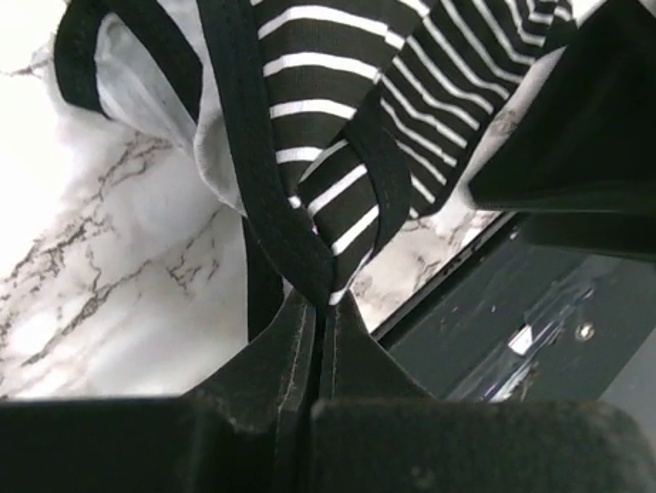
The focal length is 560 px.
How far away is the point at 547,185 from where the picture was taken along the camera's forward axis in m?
0.171

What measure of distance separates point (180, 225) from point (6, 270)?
0.052 m

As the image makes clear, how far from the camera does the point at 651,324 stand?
329 mm

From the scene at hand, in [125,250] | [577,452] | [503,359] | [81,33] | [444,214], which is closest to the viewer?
[577,452]

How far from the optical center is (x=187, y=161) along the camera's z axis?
0.190 metres

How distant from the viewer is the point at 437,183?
220 millimetres

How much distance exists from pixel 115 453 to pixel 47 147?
16.0 cm

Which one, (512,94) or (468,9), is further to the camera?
(512,94)

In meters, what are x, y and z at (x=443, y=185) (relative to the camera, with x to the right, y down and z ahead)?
(0.047, -0.024, 0.223)

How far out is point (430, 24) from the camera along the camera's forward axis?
202mm

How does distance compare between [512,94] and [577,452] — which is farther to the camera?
[512,94]

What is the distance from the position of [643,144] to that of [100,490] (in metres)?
0.154

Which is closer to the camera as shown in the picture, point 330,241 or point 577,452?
point 577,452

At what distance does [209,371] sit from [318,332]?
106mm

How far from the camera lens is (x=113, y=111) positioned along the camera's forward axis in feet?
0.552

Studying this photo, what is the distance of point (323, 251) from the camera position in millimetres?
121

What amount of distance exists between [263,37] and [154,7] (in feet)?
0.164

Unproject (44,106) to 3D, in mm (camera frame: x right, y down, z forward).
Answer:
(-84, -42, 168)

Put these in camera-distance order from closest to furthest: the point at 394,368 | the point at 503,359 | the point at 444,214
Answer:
the point at 394,368 < the point at 444,214 < the point at 503,359

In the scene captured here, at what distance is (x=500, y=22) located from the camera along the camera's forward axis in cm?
21.4

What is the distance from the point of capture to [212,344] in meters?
0.202

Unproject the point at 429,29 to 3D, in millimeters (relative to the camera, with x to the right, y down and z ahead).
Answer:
(37, -80, 202)

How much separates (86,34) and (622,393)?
1.082 ft
